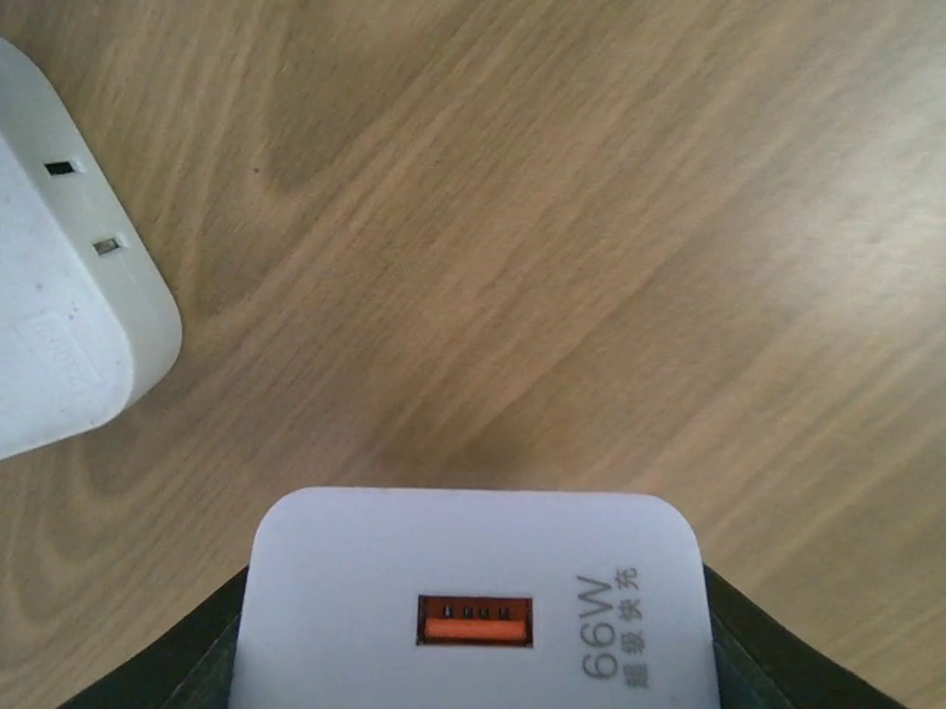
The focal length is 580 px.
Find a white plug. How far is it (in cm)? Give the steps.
Position in the image: (470, 598)
Opposite edges: (246, 598), (705, 598)
Size in the image = 705 - 246 = 459 px
Real size ≈ 5.4 cm
Distance from the camera = focal length × real size / size in the image = 580 × 5.4 / 459 = 6.8 cm
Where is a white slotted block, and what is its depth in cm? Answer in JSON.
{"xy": [67, 281], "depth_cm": 8.6}
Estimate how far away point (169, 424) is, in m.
0.116
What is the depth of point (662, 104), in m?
0.091
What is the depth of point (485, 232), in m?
0.099
